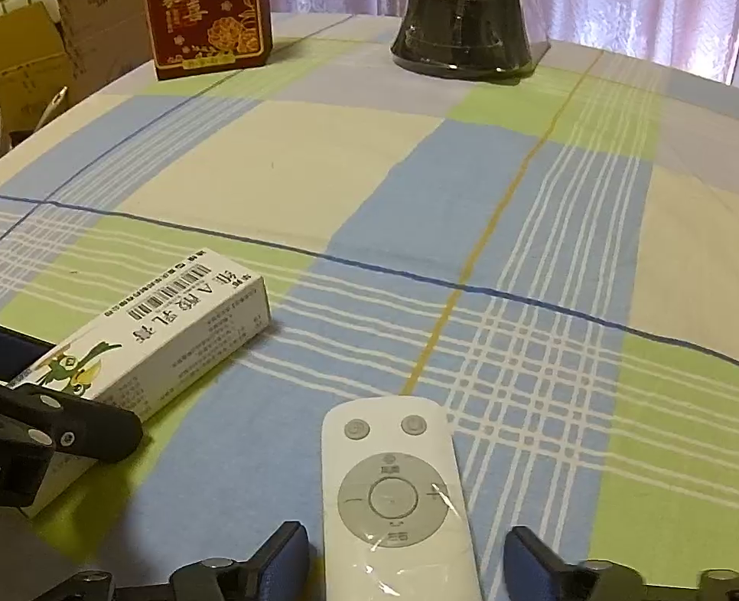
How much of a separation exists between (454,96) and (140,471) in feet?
1.16

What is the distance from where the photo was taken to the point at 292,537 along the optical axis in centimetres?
12.2

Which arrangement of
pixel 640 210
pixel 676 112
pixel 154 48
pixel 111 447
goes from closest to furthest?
pixel 111 447, pixel 640 210, pixel 676 112, pixel 154 48

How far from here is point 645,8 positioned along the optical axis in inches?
44.82

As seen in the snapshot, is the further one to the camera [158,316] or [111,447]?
[158,316]

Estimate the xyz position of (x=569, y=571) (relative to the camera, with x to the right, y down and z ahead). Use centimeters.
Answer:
(3.7, 4.9, 9.2)

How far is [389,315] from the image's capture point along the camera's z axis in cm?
23.5

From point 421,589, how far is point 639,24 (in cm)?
144.4

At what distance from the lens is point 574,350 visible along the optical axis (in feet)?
0.71

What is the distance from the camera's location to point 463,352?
0.713ft

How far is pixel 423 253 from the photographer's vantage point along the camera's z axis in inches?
10.51

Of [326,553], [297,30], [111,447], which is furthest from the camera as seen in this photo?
[297,30]

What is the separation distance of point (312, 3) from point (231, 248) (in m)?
1.43

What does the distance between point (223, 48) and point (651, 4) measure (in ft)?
3.71

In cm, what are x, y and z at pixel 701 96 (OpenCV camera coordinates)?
(31.1, -21.1, 46.3)

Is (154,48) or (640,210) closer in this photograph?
(640,210)

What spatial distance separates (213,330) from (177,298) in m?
0.02

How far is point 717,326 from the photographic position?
225 mm

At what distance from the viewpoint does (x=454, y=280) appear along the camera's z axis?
251mm

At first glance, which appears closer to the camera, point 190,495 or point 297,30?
point 190,495

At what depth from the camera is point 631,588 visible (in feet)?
0.26

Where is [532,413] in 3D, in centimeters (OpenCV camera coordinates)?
(5.8, 3.9, 19.3)

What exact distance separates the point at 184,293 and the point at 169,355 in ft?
0.09
